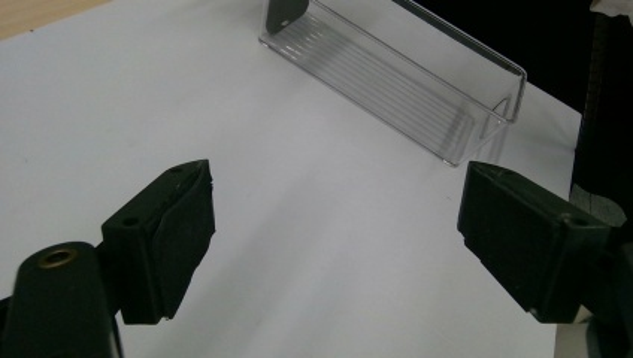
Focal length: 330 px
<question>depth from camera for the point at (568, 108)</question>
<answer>Close to 18.3 in.</answer>
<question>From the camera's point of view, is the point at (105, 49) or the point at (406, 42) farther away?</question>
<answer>The point at (406, 42) is deeper.</answer>
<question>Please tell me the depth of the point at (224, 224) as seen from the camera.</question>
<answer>About 9.2 in from the camera.</answer>
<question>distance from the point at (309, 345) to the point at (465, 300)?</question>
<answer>Best guess: 5.1 in.</answer>
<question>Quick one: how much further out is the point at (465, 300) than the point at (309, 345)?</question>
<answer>Roughly 1.9 in farther from the camera.</answer>
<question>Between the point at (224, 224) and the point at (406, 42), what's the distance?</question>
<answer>That's roughly 13.4 in.</answer>
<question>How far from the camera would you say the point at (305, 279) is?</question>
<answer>9.0 in, roughly.</answer>
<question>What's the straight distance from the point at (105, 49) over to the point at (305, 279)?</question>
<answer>approx 10.4 in</answer>
